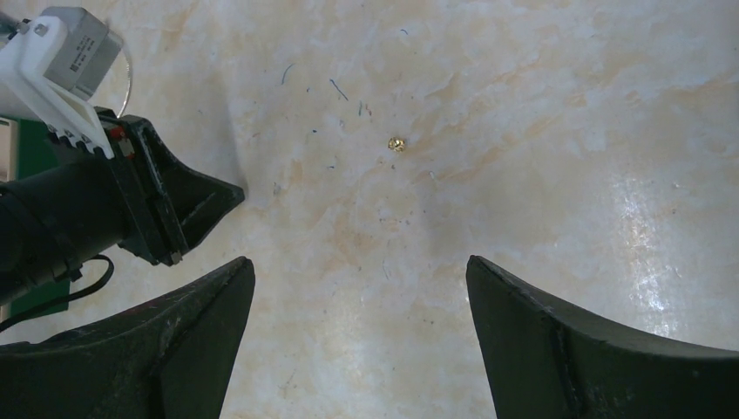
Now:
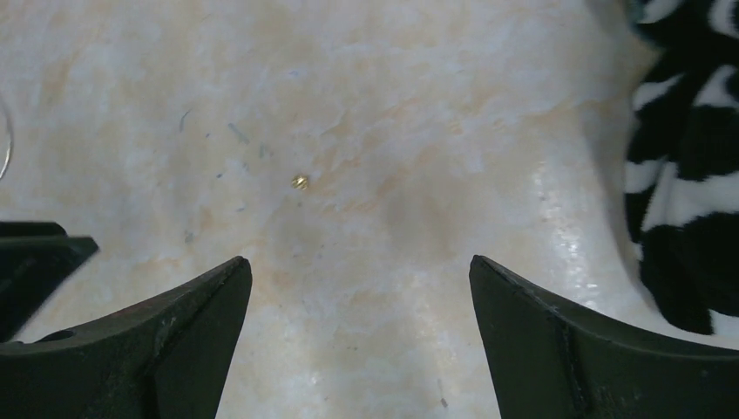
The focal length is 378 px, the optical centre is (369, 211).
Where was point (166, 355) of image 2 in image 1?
on the gripper
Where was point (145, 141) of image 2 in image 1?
[248, 92]
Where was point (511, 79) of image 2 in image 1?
[655, 47]
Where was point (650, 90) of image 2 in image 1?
out of view
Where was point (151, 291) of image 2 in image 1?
[235, 238]
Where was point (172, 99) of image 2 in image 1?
[277, 51]
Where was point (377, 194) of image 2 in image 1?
[478, 164]
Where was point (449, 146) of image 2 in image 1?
[567, 118]
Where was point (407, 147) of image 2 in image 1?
[518, 117]
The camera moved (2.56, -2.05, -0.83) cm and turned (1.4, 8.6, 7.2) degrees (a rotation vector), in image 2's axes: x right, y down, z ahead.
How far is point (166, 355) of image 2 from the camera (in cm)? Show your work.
Same point in image 1: it moves with the camera, so can't triangulate
Depth: about 8.6 cm
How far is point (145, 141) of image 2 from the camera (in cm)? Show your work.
Same point in image 1: (248, 92)
Lens distortion: small
Without the rotation = (248, 92) rotated by (-1.4, -8.6, -7.2) degrees = (168, 115)
Parallax in y = 115 - 141 = -26 px
Pixels from centre = 115 - 211 = -96 px
Depth = (focal length * move down - pixels from centre * move ahead) / parallax = (378 * (-2.05) - (-96) * (-0.83)) / (-26) = (-774.9 - 79.68) / (-26) = -854.58 / (-26) = 32.9 cm
